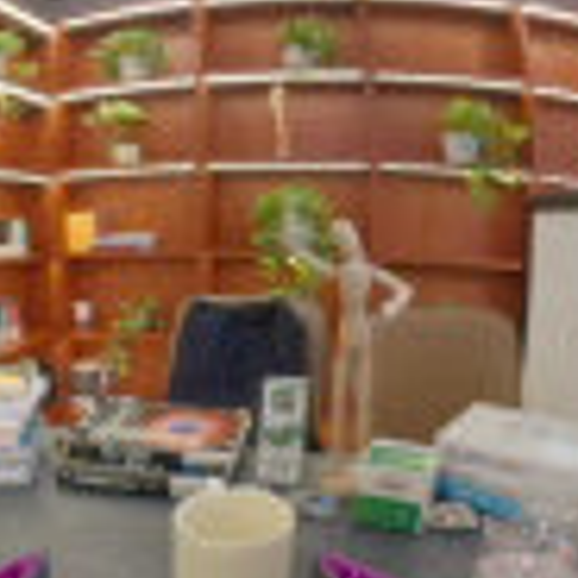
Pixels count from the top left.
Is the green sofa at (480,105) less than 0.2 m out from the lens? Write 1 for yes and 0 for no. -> Green sofa not found
